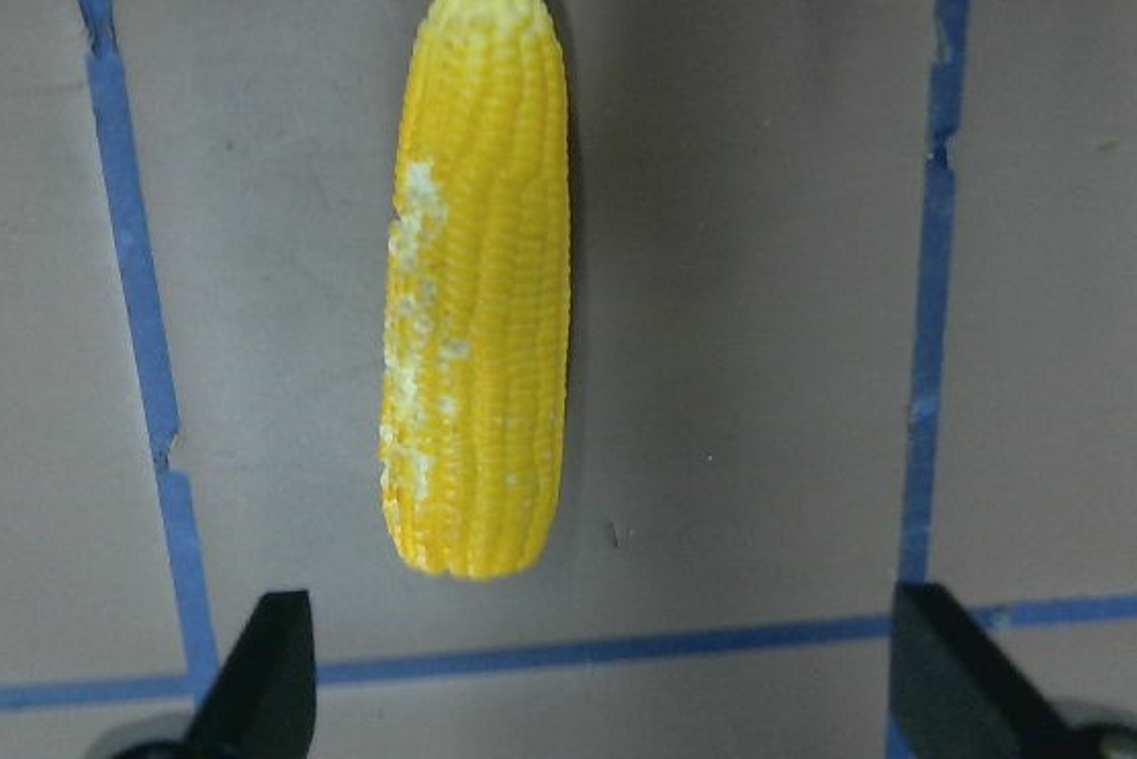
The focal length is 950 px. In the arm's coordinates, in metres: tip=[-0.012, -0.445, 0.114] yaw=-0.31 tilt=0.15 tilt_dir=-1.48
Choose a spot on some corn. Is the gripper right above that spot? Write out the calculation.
Corn: pixel (477, 318)
Spot straight below the gripper: (546, 393)
Error right in the image ~ -0.018 m
Error up in the image ~ 0.025 m
Image right, in the arm's axes = (cos(yaw), sin(yaw)) = (cos(-0.31), sin(-0.31)) = (0.952, -0.305)
Image up, in the arm's axes = (-sin(yaw), cos(yaw)) = (0.305, 0.952)
Move = error right * image right + error up * image up = -0.018 * (0.952, -0.305) + 0.025 * (0.305, 0.952) = (-0.010, 0.029) m
Goal = tip + move = (-0.012, -0.445) + (-0.010, 0.029) = (-0.022, -0.416) m
Length of the move = sqrt((-0.010)**2 + 0.029**2) = 0.031 m
Lined up (within 0.02 m)? 0.031 >= 0.02, so no
